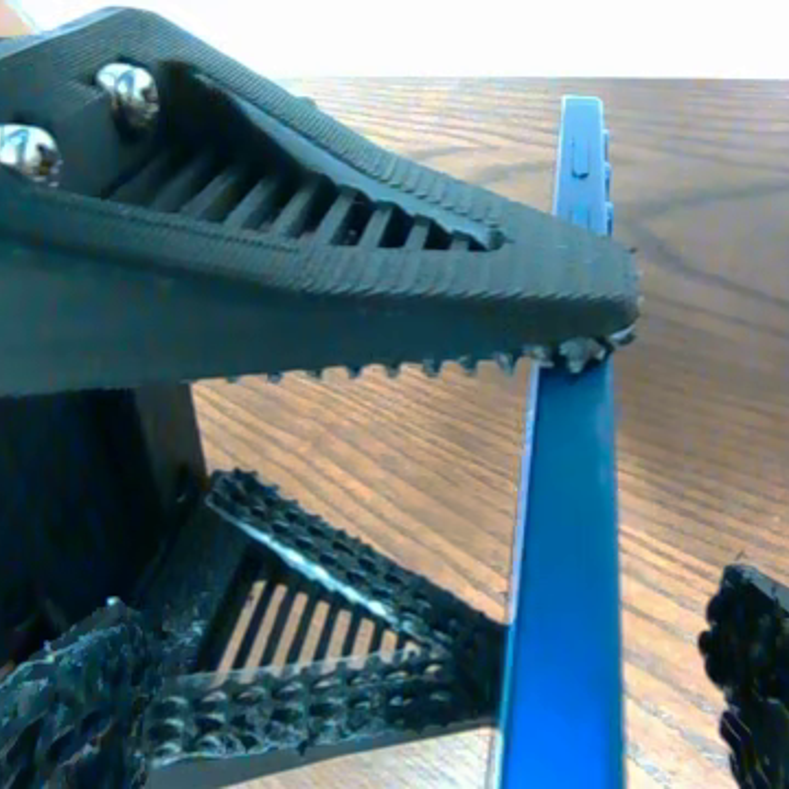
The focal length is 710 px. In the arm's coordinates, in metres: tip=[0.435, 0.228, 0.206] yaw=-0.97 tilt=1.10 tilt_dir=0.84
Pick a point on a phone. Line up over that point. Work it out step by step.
Phone: pixel (570, 546)
Where the gripper would land: (479, 699)
Gap right in the image ~ 0.029 m
Gap up in the image ~ 0.002 m
Image right, in the arm's axes = (cos(yaw), sin(yaw)) = (cos(-0.97), sin(-0.97)) = (0.565, -0.825)
Image up, in the arm's axes = (-sin(yaw), cos(yaw)) = (0.825, 0.565)
Move = gap right * image right + gap up * image up = 0.029 * (0.565, -0.825) + 0.002 * (0.825, 0.565) = (0.018, -0.023) m
New position = tip + move = (0.435, 0.228) + (0.018, -0.023) = (0.453, 0.205) m
Length of the move = sqrt(0.018**2 + (-0.023)**2) = 0.029 m
Lined up already (within 0.02 m)? 0.029 >= 0.02, so no
